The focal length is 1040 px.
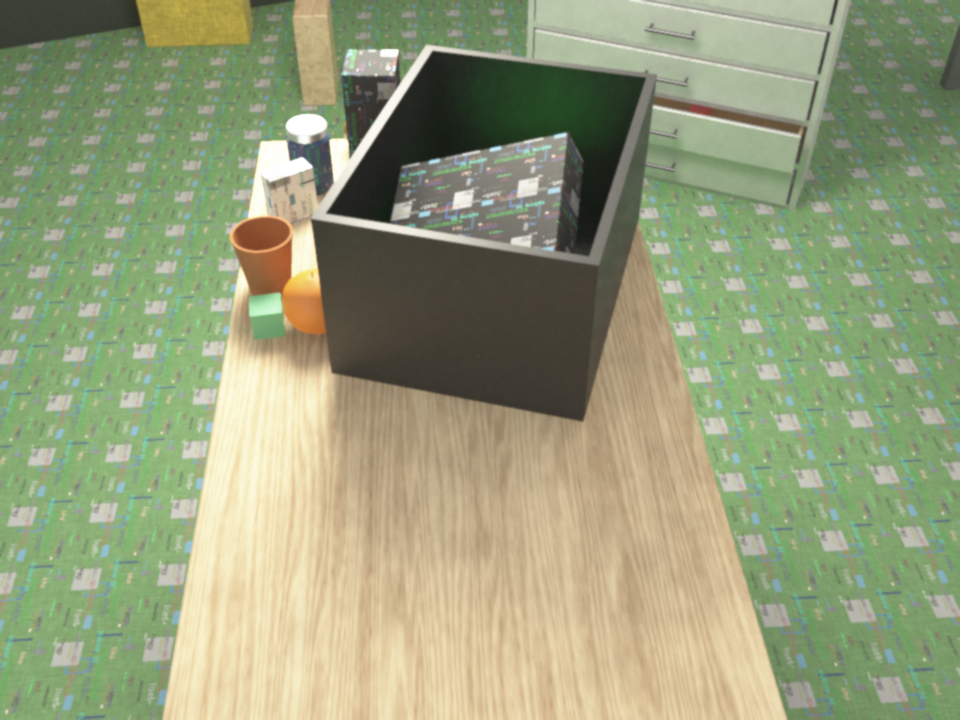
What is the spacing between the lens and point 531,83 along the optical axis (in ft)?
4.387

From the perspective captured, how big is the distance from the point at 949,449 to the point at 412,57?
208.7cm

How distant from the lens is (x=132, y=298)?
2.502m

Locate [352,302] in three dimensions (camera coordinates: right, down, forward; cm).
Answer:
(-13.9, -6.3, 113.5)

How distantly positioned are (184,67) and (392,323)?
8.318 ft

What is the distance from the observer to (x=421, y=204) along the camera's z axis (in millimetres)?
1213

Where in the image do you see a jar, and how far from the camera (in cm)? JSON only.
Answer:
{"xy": [312, 148], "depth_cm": 143.2}

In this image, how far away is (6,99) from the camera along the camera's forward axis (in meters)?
3.201

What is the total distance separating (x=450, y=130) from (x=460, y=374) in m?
0.413

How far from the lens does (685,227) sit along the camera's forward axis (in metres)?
2.715

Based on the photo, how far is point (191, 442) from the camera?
2161 millimetres

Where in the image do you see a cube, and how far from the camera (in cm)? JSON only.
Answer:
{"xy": [267, 316], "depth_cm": 124.5}

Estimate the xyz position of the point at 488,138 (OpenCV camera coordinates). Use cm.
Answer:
(1.1, -29.9, 140.9)

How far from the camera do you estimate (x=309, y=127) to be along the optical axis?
1.433 metres

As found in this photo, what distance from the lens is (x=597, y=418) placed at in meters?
1.169

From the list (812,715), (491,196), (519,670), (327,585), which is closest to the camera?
(519,670)

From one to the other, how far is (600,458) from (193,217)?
6.260ft

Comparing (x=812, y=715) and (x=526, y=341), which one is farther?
(x=812, y=715)

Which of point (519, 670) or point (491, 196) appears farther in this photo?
point (491, 196)
